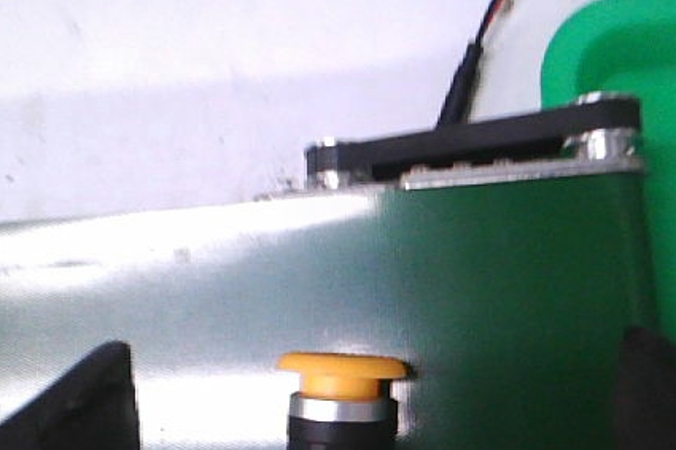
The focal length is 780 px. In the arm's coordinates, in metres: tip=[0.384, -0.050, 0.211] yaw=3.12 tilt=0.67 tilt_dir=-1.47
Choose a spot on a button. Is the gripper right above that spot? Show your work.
Button: at (341, 447)
Spot straight below the gripper: (431, 415)
Error right in the picture ≈ -0.025 m
Error up in the picture ≈ -0.009 m
Picture right, in the arm's axes = (cos(yaw), sin(yaw)) = (cos(3.12), sin(3.12)) = (-1.000, 0.022)
Picture up, in the arm's axes = (-sin(yaw), cos(yaw)) = (-0.022, -1.000)
Move = error right × picture right + error up × picture up = -0.025 × (-1.000, 0.022) + (-0.009) × (-0.022, -1.000) = (0.025, 0.008) m
Goal = tip + move = (0.384, -0.050) + (0.025, 0.008) = (0.409, -0.042) m
Distance to move = √(0.025² + 0.008²) = 0.026 m
Lined up (within 0.02 m)? 0.026 ≥ 0.02, so no
